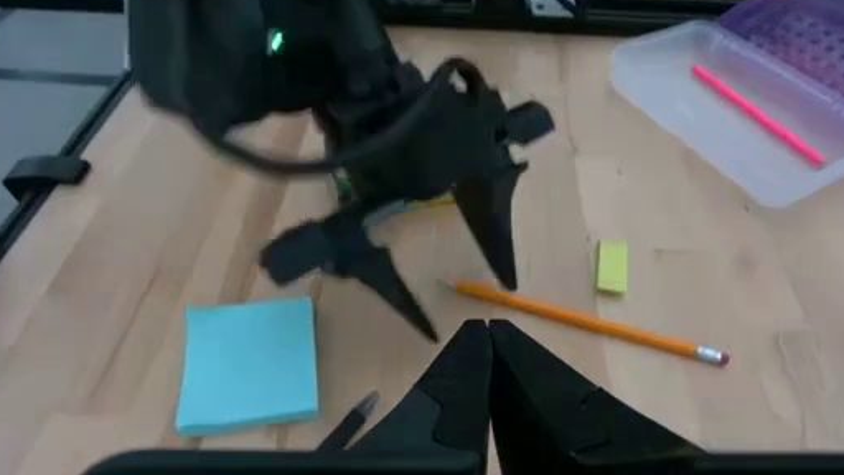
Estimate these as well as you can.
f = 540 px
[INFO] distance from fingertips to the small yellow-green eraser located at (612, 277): 28.2 centimetres
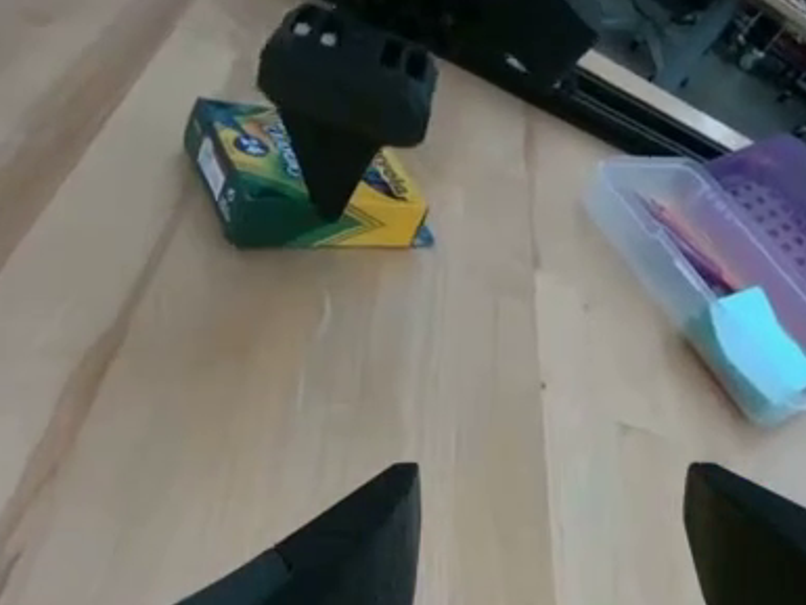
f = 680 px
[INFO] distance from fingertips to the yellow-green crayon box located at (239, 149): 25.6 centimetres
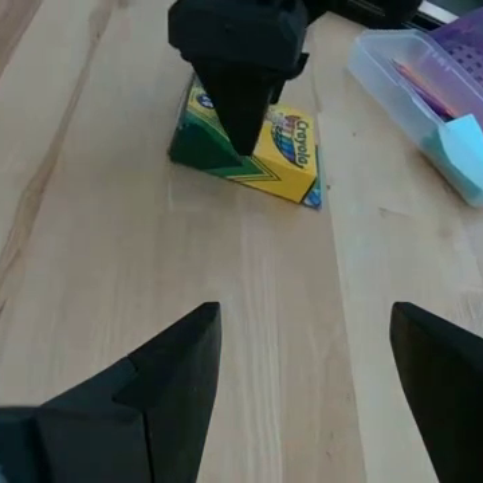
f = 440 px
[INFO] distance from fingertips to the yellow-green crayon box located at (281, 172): 19.5 centimetres
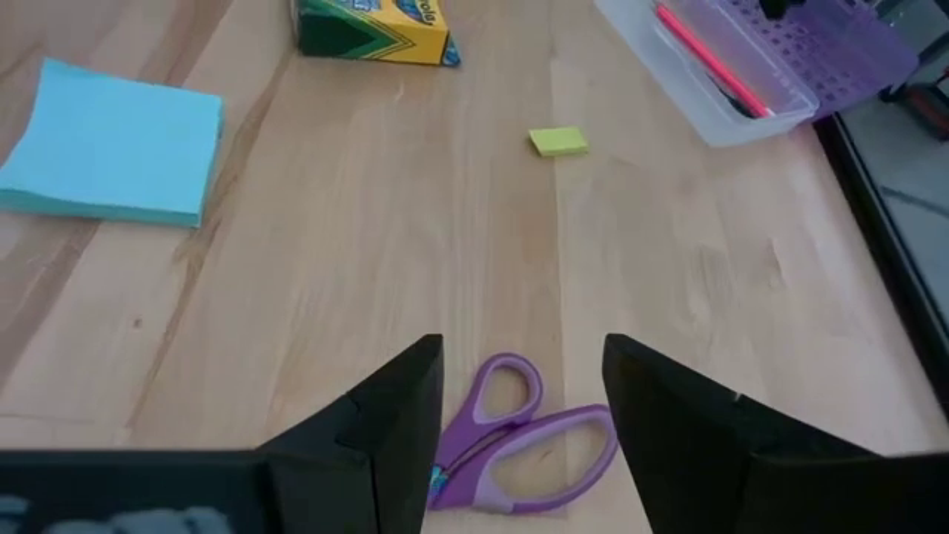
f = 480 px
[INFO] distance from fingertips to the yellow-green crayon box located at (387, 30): 28.2 centimetres
